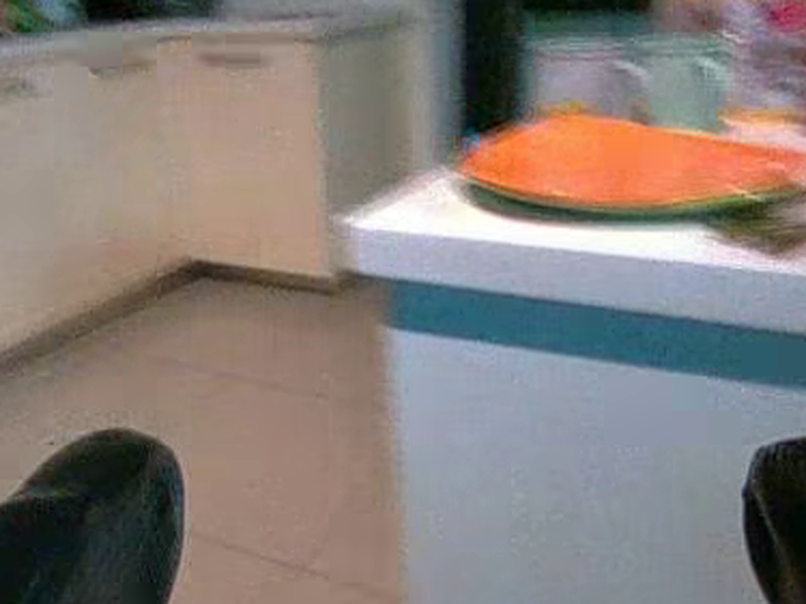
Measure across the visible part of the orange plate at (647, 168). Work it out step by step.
Actual span ≈ 22.5 cm
Edges: (473, 149), (798, 185)
Span in the image = sqrt((798 - 473)^2 + (185 - 149)^2) = 327 px
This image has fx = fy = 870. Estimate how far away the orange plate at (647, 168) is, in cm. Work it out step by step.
Depth = focal length * actual span / span in the image = 870 * 22.5 / 327 = 59.9 cm
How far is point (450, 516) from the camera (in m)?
0.664
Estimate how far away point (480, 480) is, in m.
0.633
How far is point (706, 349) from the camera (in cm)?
50.8
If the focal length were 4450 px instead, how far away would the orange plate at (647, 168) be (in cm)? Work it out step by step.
Depth = focal length * actual span / span in the image = 4450 * 22.5 / 327 = 306.2 cm
